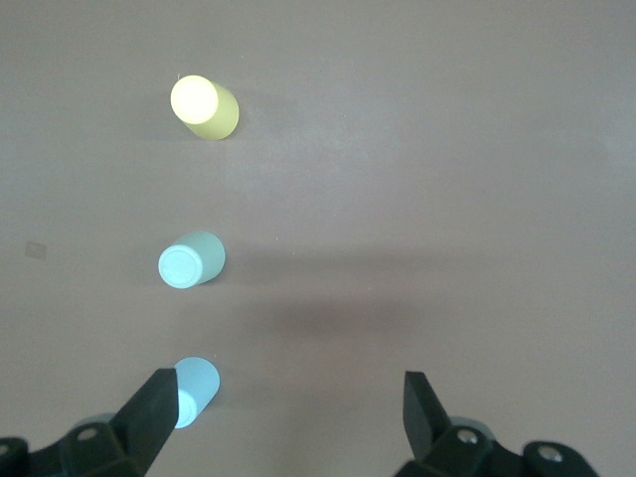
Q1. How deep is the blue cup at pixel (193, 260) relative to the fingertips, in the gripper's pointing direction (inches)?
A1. 13 in.

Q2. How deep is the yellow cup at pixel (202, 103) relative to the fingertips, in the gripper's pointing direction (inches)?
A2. 12 in.

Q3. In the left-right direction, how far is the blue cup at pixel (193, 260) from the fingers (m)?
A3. Estimate: 0.14 m to the left.

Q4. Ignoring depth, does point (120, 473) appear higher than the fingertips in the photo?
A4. No.

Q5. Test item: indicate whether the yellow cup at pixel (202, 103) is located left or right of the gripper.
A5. From what I can see, left.

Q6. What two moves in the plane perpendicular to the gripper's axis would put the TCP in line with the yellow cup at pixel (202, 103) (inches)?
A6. You'd move 5 in to the left and 7 in up.

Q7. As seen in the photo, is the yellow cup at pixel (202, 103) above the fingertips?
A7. Yes.

